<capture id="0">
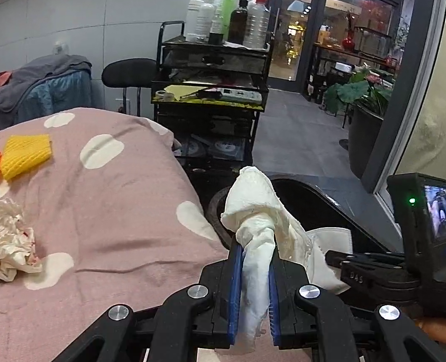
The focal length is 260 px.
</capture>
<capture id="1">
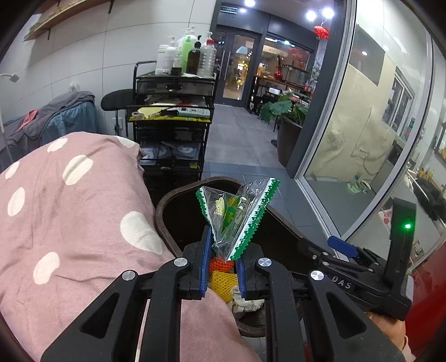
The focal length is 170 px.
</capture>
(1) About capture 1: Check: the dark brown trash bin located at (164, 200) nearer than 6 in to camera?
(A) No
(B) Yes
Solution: (A) No
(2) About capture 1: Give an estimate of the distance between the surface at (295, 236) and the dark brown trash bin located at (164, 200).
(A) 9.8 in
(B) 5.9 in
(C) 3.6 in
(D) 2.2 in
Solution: (A) 9.8 in
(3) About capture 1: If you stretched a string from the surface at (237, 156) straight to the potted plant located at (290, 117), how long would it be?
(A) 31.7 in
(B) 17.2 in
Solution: (A) 31.7 in
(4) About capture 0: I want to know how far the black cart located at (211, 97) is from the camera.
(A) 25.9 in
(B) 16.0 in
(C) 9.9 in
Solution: (A) 25.9 in
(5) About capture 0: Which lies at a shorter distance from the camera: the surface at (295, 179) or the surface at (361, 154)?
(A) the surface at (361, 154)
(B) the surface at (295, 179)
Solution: (B) the surface at (295, 179)
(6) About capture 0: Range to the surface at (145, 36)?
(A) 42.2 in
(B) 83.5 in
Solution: (A) 42.2 in
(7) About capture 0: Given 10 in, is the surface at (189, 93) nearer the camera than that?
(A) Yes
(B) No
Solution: (B) No
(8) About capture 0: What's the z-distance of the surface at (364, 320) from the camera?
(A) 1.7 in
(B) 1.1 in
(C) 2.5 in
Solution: (C) 2.5 in
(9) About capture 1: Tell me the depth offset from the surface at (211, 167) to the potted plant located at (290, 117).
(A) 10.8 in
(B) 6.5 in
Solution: (A) 10.8 in
